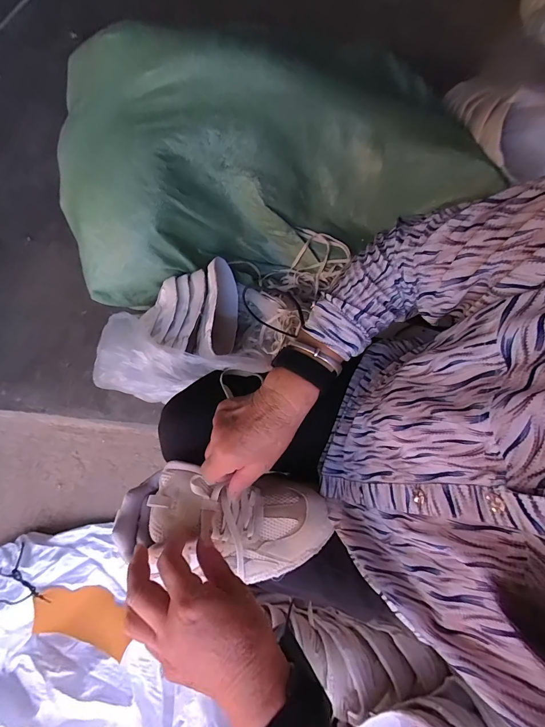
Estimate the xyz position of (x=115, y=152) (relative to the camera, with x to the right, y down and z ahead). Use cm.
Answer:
(-31.8, -42.5, 66.3)

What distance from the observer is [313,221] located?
2.773ft

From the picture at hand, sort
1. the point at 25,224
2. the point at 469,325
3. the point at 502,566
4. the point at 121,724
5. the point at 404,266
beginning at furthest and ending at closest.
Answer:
the point at 25,224
the point at 121,724
the point at 404,266
the point at 469,325
the point at 502,566

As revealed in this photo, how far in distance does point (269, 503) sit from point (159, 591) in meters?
0.142

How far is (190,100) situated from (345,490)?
2.565 ft

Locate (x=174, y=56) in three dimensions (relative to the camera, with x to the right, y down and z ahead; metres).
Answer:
(-0.199, -0.623, 0.666)

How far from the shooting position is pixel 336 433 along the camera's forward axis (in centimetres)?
42.0

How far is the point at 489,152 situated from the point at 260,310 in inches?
24.79

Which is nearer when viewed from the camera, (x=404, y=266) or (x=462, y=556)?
(x=462, y=556)

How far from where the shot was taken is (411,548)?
11.17 inches

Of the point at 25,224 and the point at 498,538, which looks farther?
the point at 25,224

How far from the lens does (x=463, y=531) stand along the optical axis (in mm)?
236

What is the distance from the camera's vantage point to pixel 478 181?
757mm

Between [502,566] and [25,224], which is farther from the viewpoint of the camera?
[25,224]

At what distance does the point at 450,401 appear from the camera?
25.7 cm

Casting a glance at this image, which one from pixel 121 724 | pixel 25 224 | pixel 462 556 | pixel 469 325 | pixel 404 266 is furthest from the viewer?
pixel 25 224

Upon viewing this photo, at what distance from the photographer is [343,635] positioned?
1.900 ft

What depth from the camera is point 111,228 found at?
69.1 cm

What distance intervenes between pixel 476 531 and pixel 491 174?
0.823m

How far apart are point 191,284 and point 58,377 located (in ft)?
1.446

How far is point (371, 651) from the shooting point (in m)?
0.577

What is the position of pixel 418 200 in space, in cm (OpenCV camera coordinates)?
(37.3, -41.7, 83.8)

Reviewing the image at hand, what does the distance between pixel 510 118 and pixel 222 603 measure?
3.363 ft
